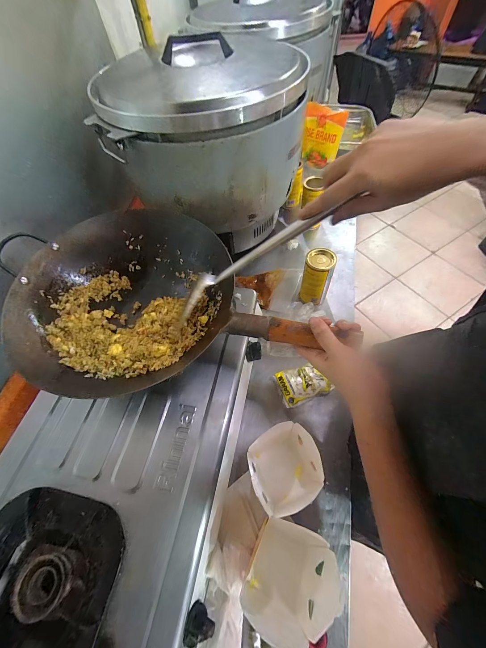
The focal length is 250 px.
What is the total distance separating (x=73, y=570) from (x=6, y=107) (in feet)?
2.936

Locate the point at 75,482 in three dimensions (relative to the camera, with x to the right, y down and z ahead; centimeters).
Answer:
(-26.4, 24.9, 39.2)

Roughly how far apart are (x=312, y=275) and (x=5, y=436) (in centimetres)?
80.3

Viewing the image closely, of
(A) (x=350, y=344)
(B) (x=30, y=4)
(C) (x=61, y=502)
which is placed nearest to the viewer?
(A) (x=350, y=344)

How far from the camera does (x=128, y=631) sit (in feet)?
1.031

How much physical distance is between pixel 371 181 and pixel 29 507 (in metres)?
0.605

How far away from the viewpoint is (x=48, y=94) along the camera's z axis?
1.913 ft

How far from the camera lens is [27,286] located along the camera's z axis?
458mm

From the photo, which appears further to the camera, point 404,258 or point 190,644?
point 404,258

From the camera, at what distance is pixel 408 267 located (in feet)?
5.774

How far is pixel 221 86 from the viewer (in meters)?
0.442

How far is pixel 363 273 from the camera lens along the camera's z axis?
177.0 cm

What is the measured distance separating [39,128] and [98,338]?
0.564 meters

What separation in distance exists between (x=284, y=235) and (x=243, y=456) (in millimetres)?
446

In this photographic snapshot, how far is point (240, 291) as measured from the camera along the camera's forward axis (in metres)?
0.573

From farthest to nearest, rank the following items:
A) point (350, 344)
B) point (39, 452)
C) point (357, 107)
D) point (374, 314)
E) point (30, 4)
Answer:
point (374, 314)
point (357, 107)
point (30, 4)
point (39, 452)
point (350, 344)

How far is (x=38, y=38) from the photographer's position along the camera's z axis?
54.6cm

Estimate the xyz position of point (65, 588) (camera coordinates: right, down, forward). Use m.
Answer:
(-0.244, 0.363, 0.342)

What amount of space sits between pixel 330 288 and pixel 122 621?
2.464 ft

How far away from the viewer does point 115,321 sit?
521mm

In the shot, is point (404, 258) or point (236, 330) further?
point (404, 258)

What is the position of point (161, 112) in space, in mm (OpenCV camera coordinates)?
(-140, -365, 430)

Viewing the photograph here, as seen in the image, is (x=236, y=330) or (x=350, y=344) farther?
(x=236, y=330)
